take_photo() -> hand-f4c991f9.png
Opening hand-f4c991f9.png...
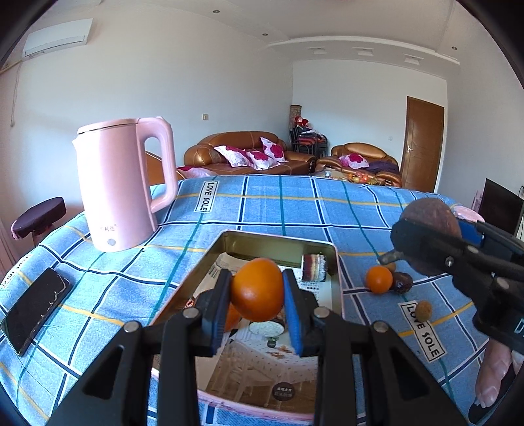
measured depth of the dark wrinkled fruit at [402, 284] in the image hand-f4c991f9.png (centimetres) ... 19.8
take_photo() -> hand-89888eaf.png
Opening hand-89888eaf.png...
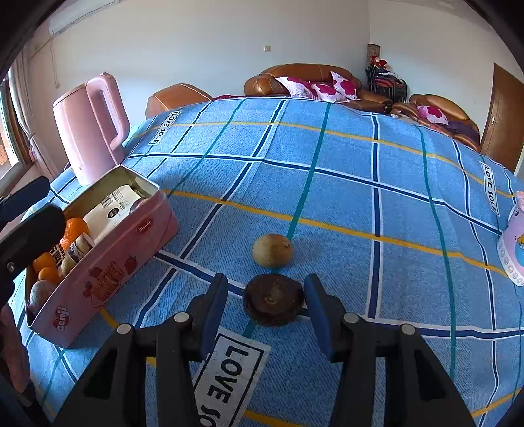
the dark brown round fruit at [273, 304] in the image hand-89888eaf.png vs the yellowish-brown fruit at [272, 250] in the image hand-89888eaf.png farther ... yellowish-brown fruit
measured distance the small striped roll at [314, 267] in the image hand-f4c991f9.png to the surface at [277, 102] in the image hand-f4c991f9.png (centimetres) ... 417.8
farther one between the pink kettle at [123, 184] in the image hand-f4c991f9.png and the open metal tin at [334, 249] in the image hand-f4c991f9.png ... pink kettle
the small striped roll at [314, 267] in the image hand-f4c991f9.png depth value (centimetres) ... 22.0
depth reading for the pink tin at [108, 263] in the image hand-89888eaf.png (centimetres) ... 12.6
